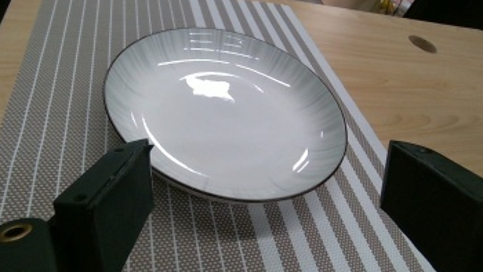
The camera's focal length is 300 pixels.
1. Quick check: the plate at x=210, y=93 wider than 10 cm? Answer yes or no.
yes
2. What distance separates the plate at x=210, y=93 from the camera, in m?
Around 0.256 m.
